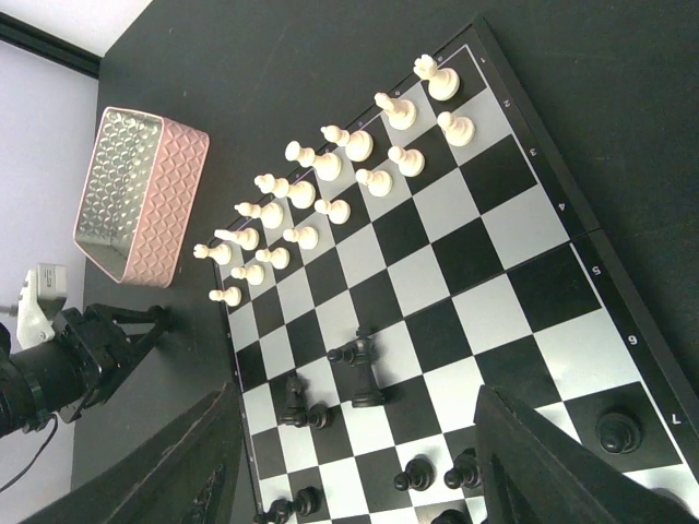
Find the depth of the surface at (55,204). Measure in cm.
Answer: Roughly 68.3 cm from the viewpoint.
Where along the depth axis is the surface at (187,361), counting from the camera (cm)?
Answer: Estimated at 41.6 cm.
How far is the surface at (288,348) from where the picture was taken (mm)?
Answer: Close to 302 mm.
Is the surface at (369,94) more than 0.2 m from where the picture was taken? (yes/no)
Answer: yes
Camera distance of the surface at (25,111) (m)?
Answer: Depth: 0.674 m.
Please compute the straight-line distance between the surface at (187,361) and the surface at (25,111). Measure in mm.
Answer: I'd say 554 mm.
